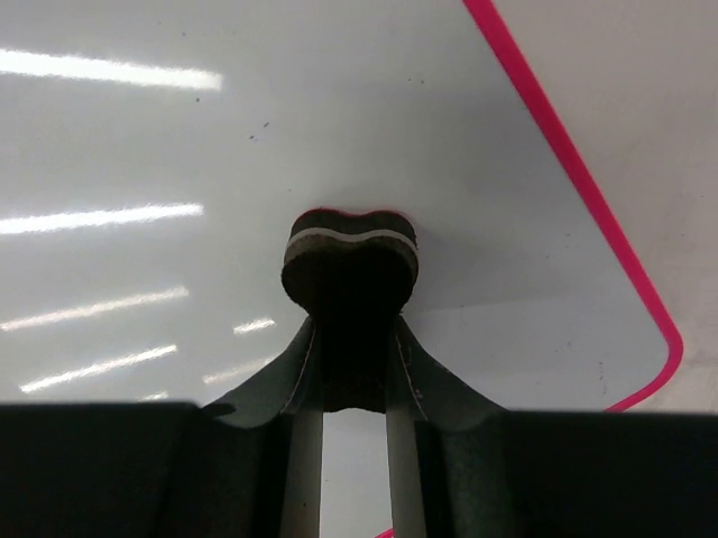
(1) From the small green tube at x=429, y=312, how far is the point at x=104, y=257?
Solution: Not in frame
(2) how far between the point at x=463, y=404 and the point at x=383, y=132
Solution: Around 81 mm
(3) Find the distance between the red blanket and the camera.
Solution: No red blanket in this image
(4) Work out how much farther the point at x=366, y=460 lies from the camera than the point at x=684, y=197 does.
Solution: Around 54 mm
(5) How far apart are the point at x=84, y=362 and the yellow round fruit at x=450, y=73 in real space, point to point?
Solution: Not in frame
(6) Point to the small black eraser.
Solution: x=350, y=261
